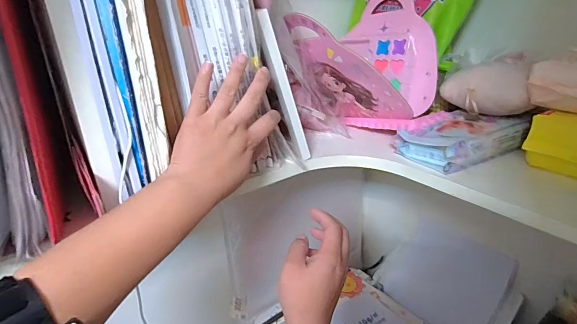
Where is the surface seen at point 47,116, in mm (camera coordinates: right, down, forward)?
(-209, -40, 303)

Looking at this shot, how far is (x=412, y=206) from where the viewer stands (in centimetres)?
85.0

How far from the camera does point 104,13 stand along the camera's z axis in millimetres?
271

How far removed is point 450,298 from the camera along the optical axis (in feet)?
2.479

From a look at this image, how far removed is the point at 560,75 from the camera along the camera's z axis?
38.9cm

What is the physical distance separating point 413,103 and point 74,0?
454 millimetres

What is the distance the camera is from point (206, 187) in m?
0.314

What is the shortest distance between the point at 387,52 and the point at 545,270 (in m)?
0.480

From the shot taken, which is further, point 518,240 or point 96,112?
point 518,240

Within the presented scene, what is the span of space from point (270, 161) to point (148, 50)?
0.214 metres

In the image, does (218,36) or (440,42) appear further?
(440,42)

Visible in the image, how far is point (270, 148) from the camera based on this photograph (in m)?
0.454

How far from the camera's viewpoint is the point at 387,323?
65.8cm

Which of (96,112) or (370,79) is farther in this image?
(370,79)

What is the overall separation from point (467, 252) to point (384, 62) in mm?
464

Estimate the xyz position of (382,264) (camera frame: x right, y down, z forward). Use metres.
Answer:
(0.235, 0.256, 0.869)

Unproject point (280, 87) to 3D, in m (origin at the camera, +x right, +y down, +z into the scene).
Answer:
(-0.010, -0.090, 0.421)

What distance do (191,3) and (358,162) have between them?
27.9cm

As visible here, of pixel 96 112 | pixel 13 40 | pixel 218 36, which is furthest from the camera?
pixel 218 36

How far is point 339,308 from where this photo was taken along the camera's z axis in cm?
68.7

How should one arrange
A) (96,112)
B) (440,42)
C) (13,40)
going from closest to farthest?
(13,40), (96,112), (440,42)

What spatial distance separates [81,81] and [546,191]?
1.595ft

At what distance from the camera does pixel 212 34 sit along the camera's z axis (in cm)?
36.7
